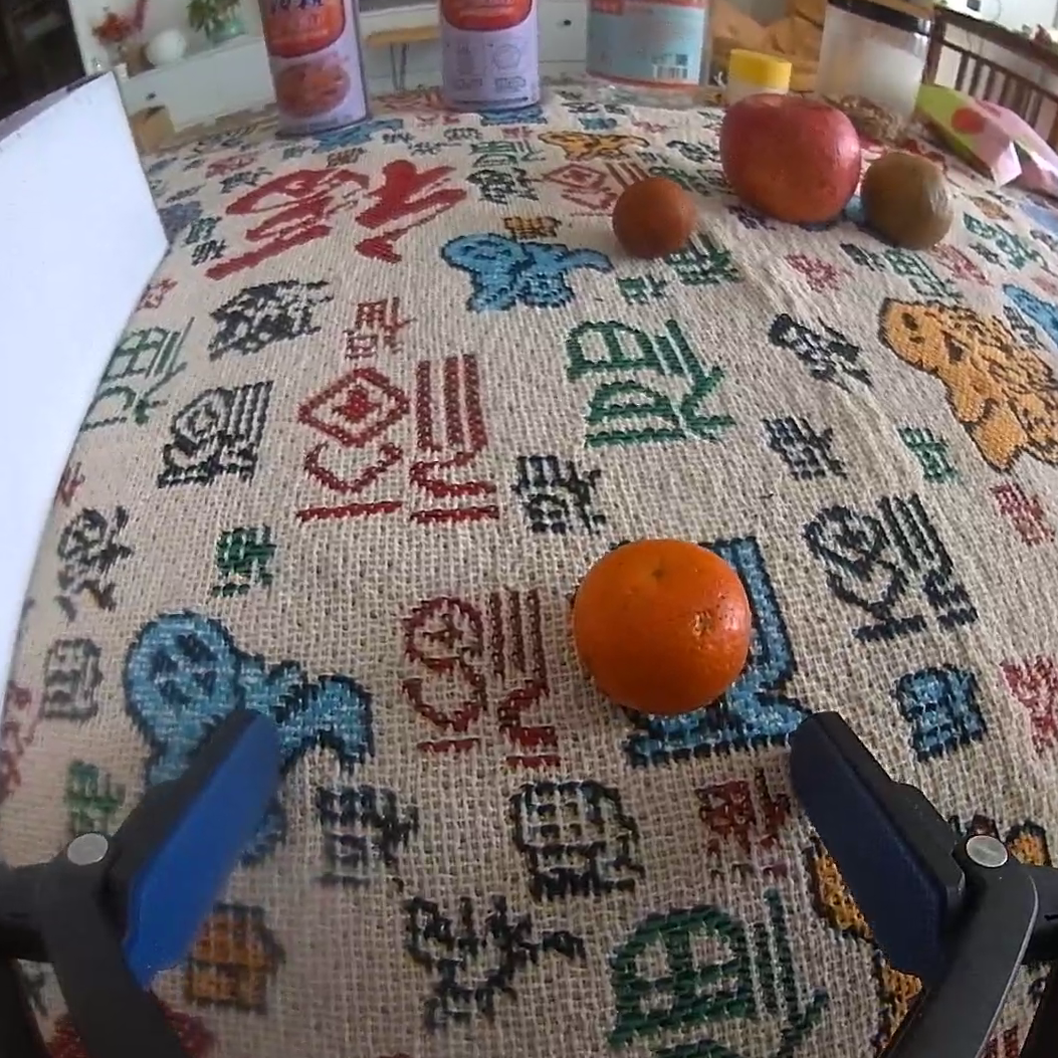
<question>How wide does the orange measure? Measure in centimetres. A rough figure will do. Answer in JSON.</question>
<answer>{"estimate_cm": 3}</answer>
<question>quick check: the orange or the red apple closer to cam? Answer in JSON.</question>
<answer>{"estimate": "orange"}</answer>
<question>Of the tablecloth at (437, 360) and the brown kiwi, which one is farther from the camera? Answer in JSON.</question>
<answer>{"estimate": "brown kiwi"}</answer>
